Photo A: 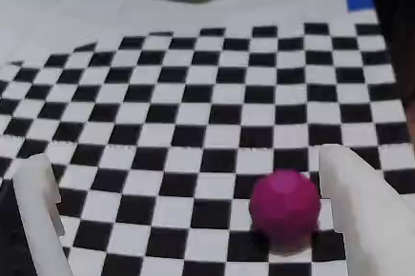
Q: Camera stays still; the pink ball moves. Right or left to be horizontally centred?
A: left
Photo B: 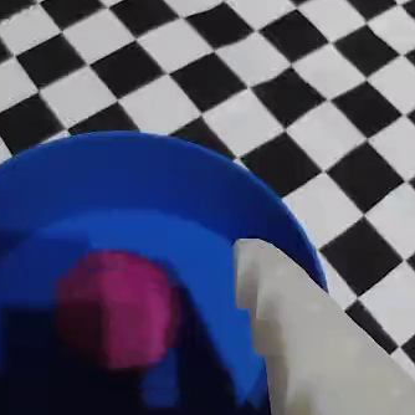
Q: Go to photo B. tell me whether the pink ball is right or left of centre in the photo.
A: left
